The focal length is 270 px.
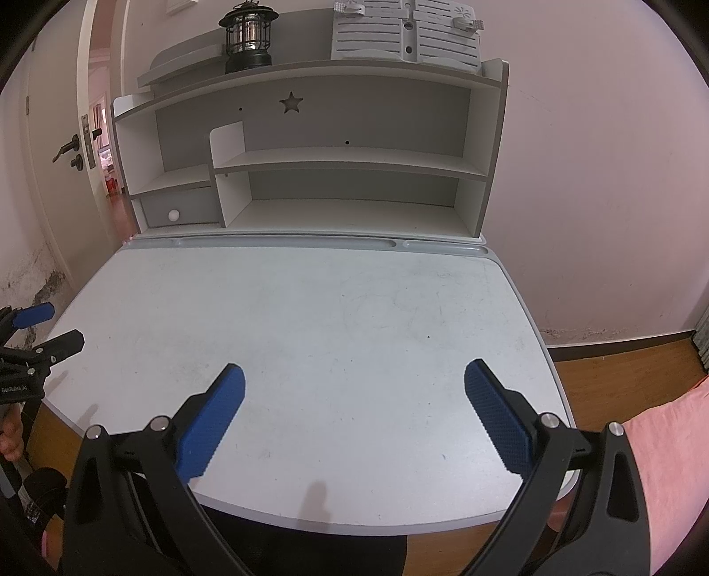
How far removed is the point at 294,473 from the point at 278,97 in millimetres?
630

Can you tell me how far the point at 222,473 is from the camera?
0.173 m

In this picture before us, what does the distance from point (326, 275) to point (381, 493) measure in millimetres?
285

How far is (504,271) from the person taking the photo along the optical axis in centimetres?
40.1

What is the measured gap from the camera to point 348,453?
19.9cm

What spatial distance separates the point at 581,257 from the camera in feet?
2.174

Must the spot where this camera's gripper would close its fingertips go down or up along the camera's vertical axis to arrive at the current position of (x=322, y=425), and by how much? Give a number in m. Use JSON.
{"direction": "down", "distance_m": 0.082}

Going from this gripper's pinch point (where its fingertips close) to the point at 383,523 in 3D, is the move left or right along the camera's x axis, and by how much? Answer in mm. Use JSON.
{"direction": "right", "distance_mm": 20}

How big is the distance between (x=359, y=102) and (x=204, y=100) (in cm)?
36.0

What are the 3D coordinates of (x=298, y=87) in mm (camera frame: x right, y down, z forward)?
(-119, -424, 436)

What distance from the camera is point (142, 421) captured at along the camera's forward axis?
0.194 meters

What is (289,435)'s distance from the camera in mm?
210

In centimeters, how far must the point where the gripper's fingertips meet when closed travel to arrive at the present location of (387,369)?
14.7

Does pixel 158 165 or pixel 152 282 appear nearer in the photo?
pixel 152 282

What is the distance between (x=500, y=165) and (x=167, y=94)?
2.488 feet

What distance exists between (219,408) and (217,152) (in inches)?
19.65

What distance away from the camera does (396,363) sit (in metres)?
0.272

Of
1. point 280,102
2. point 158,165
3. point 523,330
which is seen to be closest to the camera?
point 523,330

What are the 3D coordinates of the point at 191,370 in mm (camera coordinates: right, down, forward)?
(-182, 87, 251)

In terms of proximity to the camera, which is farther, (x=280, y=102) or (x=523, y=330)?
(x=280, y=102)

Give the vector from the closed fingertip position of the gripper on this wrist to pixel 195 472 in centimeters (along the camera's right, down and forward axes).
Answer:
(-5.0, 1.8, -7.1)

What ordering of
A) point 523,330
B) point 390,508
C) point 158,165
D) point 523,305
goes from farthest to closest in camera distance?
point 158,165, point 523,305, point 523,330, point 390,508

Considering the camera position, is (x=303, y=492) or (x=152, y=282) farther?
(x=152, y=282)

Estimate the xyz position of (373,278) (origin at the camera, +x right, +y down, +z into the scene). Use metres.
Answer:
(0.025, -0.019, 0.379)

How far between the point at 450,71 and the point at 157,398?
0.599 m

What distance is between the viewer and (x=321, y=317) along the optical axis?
12.67 inches

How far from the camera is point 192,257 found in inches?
16.46
